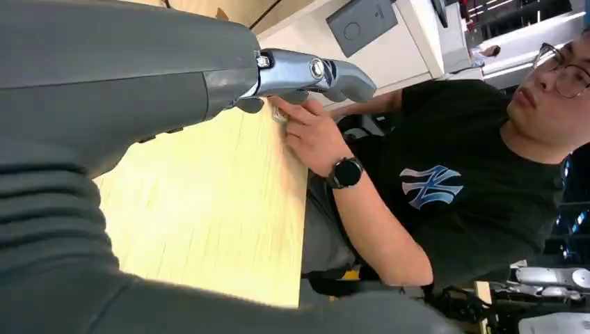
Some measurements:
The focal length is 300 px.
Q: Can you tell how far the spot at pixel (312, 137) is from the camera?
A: That's 47.1 centimeters.
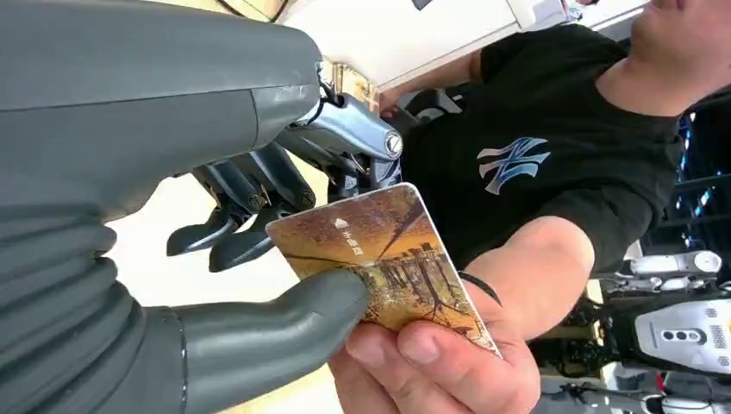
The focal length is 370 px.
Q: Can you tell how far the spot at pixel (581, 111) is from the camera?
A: That's 53.7 centimeters.
